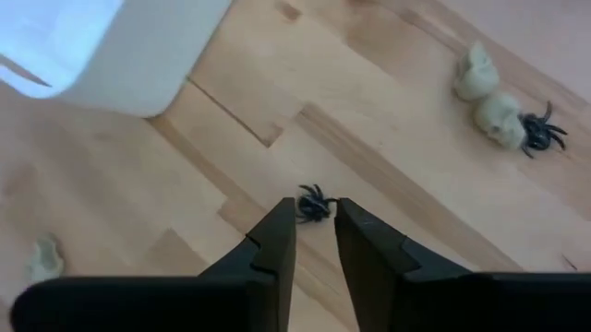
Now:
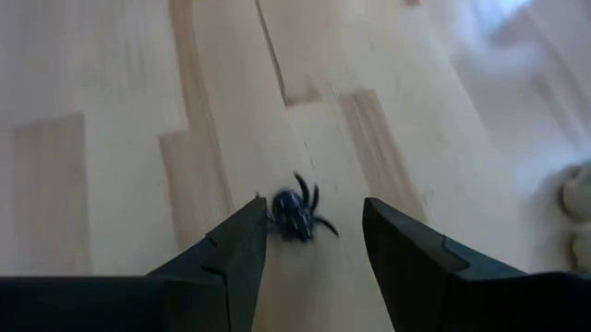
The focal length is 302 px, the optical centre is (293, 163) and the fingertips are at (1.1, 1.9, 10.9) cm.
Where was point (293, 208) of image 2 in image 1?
[311, 203]
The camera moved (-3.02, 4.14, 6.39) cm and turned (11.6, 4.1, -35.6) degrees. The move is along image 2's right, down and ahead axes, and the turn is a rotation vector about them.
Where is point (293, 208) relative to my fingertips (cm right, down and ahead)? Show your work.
In image 1: (311, 203)
Lens distortion: small
Corrected for the turn = (311, 203) rotated by (-11.6, -4.1, 35.6) degrees = (244, 260)
Shift in y = 260 - 208 = 52 px
Pixels from centre = 260 - 163 = 97 px
Depth = (focal length · move down - pixels from centre · move ahead) / shift = (302 · 4.14 - 97 · 6.39) / 52 = (1250.28 - 619.83) / 52 = 630.45 / 52 = 12.1 cm
Right of the camera = (x - centre x) · depth / focal length = (293 - 293) · 12.1 / 302 = 0.0 cm
Down from the camera = (y - centre y) · depth / focal length = (208 - 163) · 12.1 / 302 = 1.8 cm
Offset = (right, down, depth) - fingertips = (0.0, 1.8, 12.1) - (1.1, 1.9, 10.9) = (-1.1, -0.1, 1.2) cm
Would closing now pinch that exact spot? maybe
